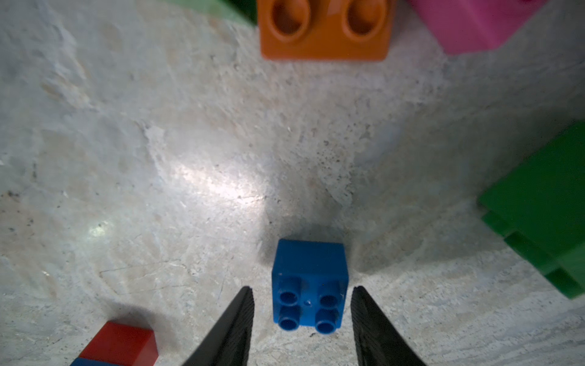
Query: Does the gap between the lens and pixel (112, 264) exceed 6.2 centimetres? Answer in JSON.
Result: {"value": true}
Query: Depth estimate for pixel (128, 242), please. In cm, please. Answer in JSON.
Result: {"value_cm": 10.8}
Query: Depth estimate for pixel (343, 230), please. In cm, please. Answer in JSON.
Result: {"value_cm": 10.0}
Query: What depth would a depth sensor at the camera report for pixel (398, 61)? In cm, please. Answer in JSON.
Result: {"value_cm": 7.0}
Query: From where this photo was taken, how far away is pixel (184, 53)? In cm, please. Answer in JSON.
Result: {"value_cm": 7.1}
